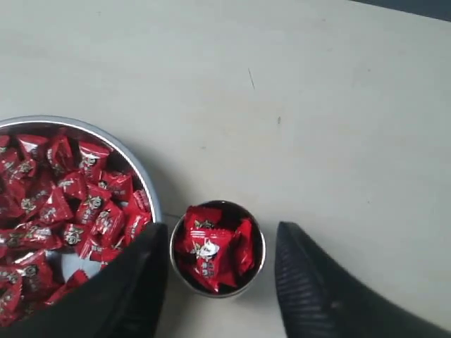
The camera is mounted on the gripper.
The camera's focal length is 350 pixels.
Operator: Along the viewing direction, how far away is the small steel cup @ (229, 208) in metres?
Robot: 0.25 metres
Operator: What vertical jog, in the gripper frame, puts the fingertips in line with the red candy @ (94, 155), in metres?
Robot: down 0.04 metres
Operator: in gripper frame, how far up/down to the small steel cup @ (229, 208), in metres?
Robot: down 0.05 metres
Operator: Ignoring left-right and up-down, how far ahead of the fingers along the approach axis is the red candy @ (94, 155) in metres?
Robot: 0.20 metres
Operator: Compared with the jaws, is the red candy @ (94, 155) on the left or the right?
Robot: left
